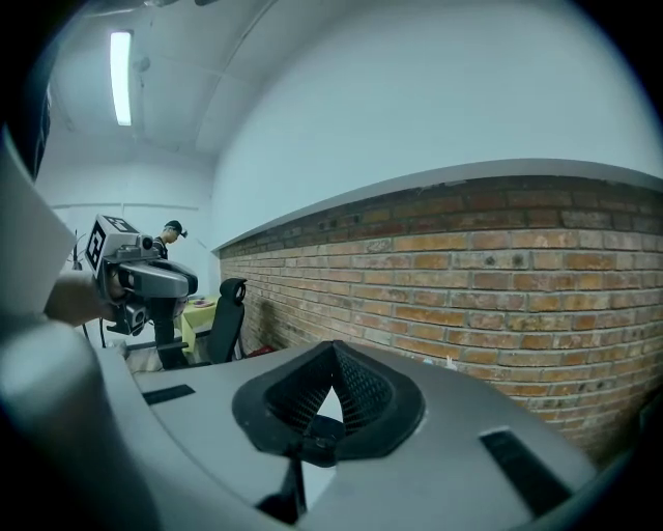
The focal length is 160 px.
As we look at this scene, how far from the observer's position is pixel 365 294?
609 mm

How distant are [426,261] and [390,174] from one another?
289mm

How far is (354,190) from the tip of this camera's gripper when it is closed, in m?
0.466

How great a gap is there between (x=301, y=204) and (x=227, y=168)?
1.701 m

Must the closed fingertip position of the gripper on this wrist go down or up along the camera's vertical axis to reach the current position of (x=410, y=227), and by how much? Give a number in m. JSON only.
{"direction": "up", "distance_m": 0.184}

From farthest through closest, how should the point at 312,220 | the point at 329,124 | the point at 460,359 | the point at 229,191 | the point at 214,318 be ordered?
the point at 229,191, the point at 214,318, the point at 312,220, the point at 329,124, the point at 460,359

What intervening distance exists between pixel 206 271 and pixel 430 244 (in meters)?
2.878

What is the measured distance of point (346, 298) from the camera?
667 millimetres

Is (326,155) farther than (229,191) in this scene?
No

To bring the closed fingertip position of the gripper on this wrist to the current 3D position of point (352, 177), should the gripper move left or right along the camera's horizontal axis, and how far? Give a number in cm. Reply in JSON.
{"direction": "right", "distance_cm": 6.8}

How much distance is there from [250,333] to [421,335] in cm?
161.1

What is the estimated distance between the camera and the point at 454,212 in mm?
395

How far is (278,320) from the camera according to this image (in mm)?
1048

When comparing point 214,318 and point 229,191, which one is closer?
point 214,318

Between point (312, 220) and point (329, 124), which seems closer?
point (329, 124)

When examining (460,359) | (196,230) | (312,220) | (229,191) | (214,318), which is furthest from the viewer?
(196,230)

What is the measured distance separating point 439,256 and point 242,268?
5.353 feet

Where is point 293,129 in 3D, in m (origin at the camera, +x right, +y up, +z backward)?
(-0.207, 0.712, -0.644)

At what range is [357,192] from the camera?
1.573 feet

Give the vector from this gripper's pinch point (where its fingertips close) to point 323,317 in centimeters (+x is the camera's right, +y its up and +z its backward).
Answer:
(-4.2, -20.5, -65.2)

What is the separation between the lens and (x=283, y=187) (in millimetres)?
697

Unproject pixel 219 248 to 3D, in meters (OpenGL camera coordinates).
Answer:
(-1.573, 0.248, -1.862)

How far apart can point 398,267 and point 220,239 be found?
6.242 feet

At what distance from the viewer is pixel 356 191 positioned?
1.543ft

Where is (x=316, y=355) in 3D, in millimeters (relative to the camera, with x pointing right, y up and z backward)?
(-11, -57, -92)

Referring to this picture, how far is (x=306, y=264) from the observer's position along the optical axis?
82.7 centimetres

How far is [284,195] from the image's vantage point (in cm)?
69.2
